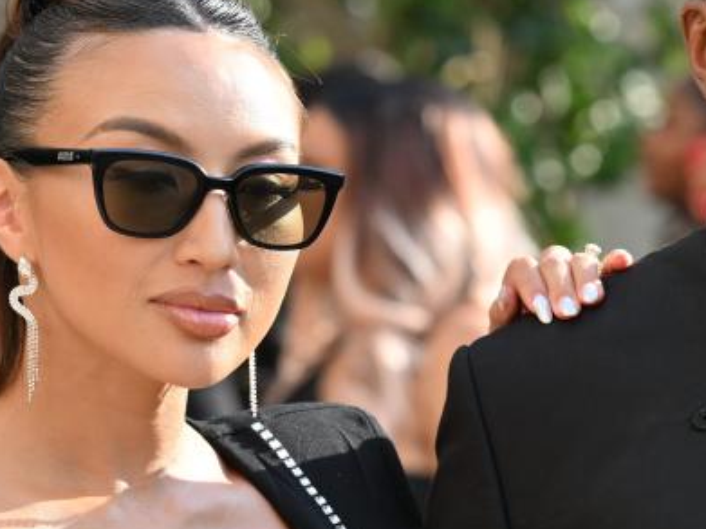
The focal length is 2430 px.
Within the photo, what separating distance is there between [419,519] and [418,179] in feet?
6.37

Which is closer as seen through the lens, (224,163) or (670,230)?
(224,163)

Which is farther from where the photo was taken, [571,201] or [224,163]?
[571,201]

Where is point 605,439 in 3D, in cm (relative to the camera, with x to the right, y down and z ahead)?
(30, 21, 284)

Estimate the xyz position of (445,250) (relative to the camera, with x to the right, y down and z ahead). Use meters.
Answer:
(0.19, -0.03, 4.91)

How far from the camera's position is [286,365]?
5037mm

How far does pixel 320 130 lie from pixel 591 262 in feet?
6.95

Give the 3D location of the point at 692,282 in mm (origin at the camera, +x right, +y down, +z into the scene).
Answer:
(415, 22, 2955)

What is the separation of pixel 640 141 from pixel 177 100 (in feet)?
19.4

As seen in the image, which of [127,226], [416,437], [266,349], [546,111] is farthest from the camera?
[546,111]

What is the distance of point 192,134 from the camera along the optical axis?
9.46 ft

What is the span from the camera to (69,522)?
2887 mm

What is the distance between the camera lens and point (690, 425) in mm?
2801

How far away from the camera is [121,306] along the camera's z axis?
9.41 ft

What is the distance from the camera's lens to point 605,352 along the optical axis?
2919 mm

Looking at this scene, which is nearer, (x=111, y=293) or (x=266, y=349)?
(x=111, y=293)

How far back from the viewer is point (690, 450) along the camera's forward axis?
9.14 ft

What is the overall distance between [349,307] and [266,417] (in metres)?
1.59

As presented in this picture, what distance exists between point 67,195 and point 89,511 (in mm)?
376

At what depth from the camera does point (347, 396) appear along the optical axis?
15.5 feet

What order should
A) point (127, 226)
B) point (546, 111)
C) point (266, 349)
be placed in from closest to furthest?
point (127, 226)
point (266, 349)
point (546, 111)

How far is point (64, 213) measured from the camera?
289 cm

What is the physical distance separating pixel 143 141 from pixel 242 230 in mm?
154
